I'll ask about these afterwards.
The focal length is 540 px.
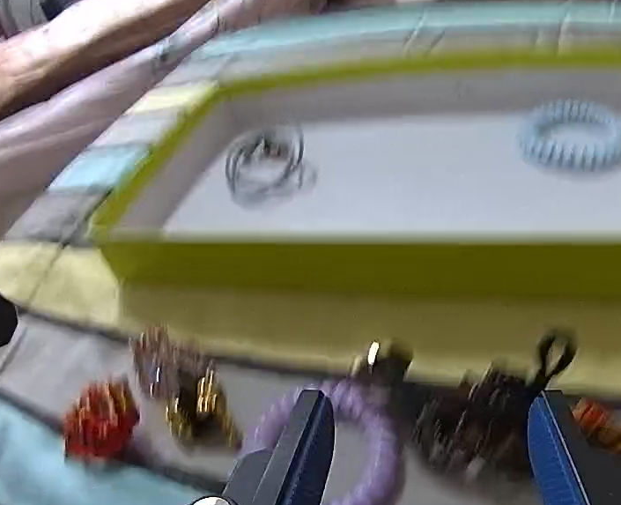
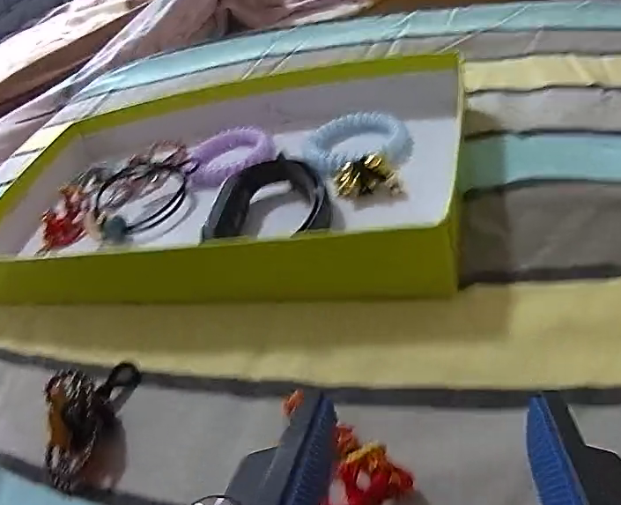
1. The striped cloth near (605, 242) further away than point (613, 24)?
No.
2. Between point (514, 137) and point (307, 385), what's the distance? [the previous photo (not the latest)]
About 16.3 cm.
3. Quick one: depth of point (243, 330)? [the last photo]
About 20.6 cm.
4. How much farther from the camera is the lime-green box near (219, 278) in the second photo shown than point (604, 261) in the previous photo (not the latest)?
5.2 cm.
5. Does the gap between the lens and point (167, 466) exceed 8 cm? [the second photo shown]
Yes.
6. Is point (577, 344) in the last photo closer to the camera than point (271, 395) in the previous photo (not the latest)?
Yes.
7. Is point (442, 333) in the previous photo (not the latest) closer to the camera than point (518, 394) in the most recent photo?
No.
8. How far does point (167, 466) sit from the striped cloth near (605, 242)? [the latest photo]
About 17.7 cm.
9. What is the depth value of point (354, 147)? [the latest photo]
About 28.1 cm.
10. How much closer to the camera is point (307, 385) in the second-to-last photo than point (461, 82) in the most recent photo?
6.2 cm.
